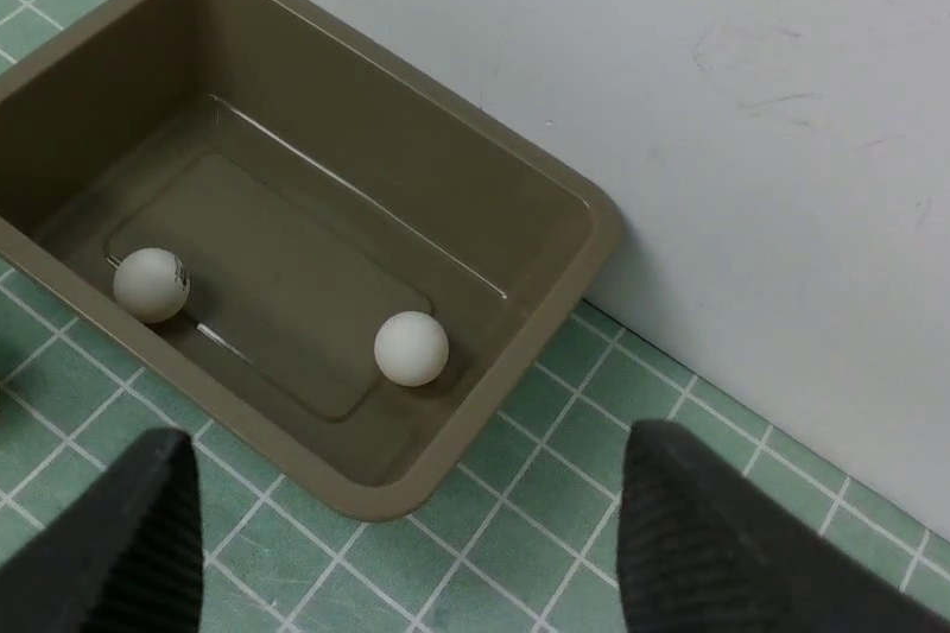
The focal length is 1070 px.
**Question:** Across, is the table tennis ball at <410, 337> bigger than 2 cm? Return a boolean.
**Answer:** True

**Question:** Find the distance between the table tennis ball at <410, 337> and the camera. Reply in plain English.
**Answer:** The camera is 56.6 cm from the table tennis ball at <410, 337>.

